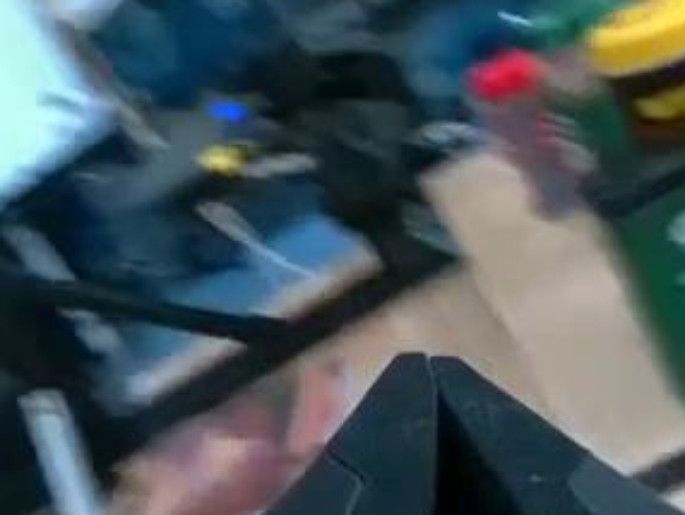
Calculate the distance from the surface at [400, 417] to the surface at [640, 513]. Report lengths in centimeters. about 2.8 centimeters
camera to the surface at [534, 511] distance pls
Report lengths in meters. about 0.063 meters
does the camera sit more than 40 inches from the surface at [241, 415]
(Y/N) N
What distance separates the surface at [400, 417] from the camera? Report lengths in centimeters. about 8.3 centimeters
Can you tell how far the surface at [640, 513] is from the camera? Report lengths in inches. about 2.4 inches
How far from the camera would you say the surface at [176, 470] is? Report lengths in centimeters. about 68.0 centimeters
